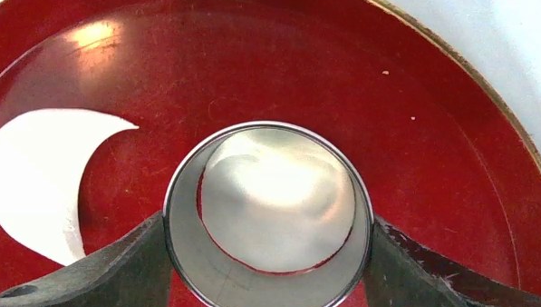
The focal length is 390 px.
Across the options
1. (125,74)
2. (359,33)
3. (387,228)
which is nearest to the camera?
(387,228)

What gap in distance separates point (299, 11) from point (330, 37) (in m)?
0.015

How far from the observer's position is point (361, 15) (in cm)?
13.5

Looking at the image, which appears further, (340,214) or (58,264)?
(58,264)

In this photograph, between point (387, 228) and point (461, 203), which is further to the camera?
point (461, 203)

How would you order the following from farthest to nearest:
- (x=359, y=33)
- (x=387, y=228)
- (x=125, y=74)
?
(x=125, y=74) → (x=359, y=33) → (x=387, y=228)

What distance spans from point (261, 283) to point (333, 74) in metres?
0.085

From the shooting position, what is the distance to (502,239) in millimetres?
156

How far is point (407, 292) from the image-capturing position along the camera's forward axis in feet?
0.322

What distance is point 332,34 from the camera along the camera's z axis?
152mm

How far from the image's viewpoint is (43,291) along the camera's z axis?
2.93 inches

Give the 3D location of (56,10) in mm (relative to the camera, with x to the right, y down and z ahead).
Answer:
(-83, -55, 153)

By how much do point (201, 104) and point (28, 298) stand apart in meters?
0.107

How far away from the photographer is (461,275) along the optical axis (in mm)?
85

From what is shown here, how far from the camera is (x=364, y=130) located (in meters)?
0.157

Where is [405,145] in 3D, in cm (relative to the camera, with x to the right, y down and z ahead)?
(5.4, -0.3, 15.6)

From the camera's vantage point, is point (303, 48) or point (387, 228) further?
point (303, 48)

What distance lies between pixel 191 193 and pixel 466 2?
125mm

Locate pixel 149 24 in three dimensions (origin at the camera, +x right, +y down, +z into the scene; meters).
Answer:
(-0.050, -0.052, 0.162)

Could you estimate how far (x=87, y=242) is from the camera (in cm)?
17.6

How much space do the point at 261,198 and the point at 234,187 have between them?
0.036ft

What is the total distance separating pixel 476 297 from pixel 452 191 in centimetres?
9.3

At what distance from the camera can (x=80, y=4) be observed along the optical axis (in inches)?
6.05
